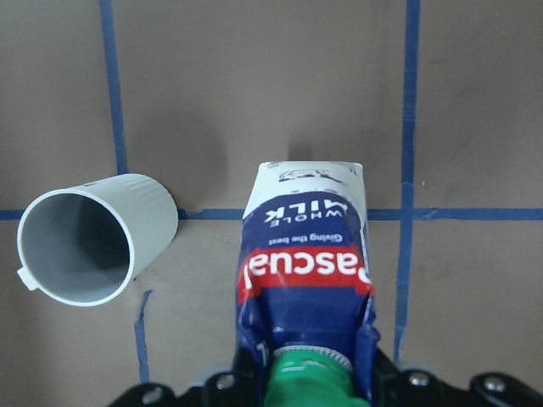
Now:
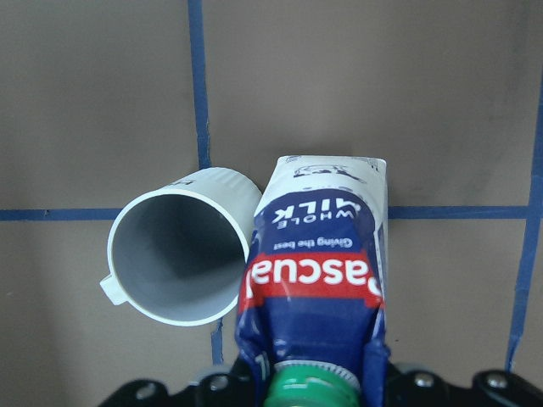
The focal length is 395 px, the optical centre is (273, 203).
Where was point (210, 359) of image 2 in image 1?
[134, 345]
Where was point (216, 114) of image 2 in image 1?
[130, 127]
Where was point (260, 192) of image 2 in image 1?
[171, 195]
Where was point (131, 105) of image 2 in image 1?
[59, 120]
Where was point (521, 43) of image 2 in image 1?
[384, 67]
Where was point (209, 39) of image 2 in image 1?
[122, 63]
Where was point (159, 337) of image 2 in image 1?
[90, 326]
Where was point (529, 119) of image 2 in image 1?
[395, 133]
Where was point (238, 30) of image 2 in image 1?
[146, 56]
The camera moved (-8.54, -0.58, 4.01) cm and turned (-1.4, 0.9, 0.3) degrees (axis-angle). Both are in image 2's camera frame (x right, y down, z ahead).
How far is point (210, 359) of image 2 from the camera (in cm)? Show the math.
In image 1: (134, 345)
Lens distortion: small
Without the rotation = (134, 345) rotated by (1.4, -0.9, -0.3) degrees = (129, 336)
Parallax in x = 129 − 210 = -81 px
Pixels from centre = 129 − 273 = -144 px
Depth = (focal length × move right − pixels from centre × move ahead) / parallax = (395 × (-8.54) − (-144) × 4.01) / (-81) = (-3373.3 − (-577.44)) / (-81) = -2795.86 / (-81) = 34.5 cm
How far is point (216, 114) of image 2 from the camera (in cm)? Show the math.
In image 1: (130, 127)
Lens distortion: small
Without the rotation = (130, 127) rotated by (1.4, -0.9, -0.3) degrees = (122, 117)
Parallax in x = 122 − 216 = -94 px
Pixels from centre = 122 − 273 = -151 px
Depth = (focal length × move right − pixels from centre × move ahead) / parallax = (395 × (-8.54) − (-151) × 4.01) / (-94) = (-3373.3 − (-605.51)) / (-94) = -2767.79 / (-94) = 29.4 cm
